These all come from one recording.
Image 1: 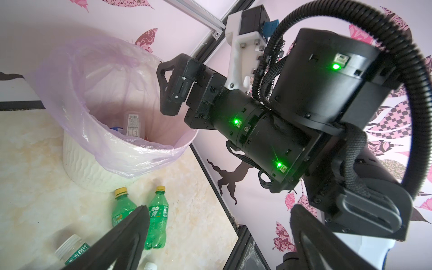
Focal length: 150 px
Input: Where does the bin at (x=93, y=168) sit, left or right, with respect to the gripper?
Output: left
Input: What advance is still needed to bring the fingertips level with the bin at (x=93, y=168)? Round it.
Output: about 19 cm
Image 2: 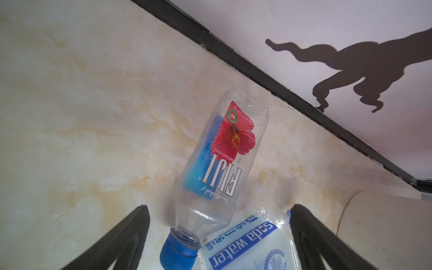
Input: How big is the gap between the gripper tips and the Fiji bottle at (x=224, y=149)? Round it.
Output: about 5 cm
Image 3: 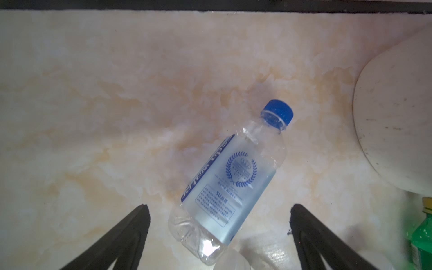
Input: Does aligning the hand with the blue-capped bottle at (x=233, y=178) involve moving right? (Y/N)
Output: Y
